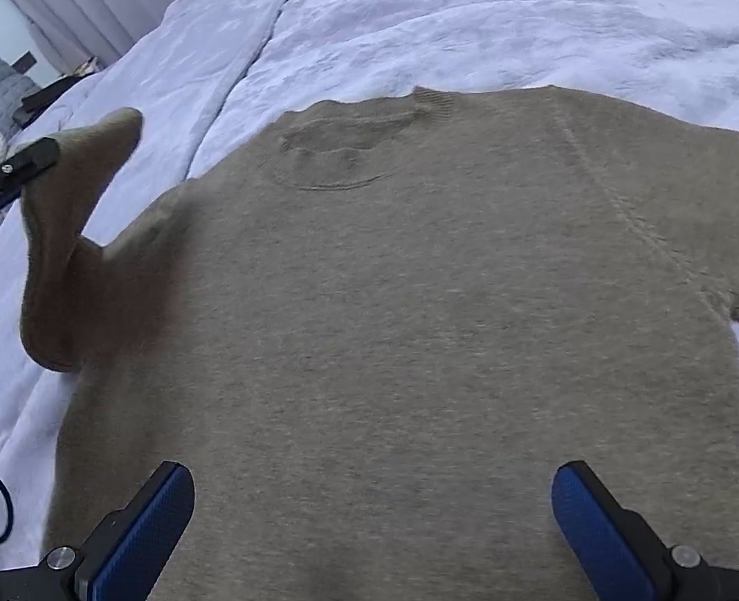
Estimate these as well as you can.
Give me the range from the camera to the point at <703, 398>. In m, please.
approximately 0.139 m
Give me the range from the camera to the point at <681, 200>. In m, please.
approximately 0.190 m
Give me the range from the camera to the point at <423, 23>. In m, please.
approximately 0.365 m
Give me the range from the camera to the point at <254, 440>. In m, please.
approximately 0.202 m
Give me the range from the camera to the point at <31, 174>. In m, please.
approximately 0.174 m
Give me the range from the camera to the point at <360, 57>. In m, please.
approximately 0.369 m
